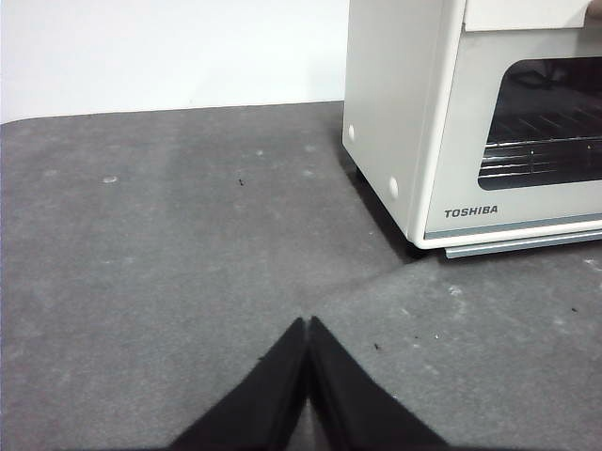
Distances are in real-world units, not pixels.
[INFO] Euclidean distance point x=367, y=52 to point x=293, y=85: 35.5 cm
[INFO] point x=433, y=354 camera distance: 27.1 cm
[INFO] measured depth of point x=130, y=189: 45.9 cm
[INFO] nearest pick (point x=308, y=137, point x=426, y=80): Point x=426, y=80
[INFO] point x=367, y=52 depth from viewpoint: 36.7 cm
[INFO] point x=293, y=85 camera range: 70.4 cm
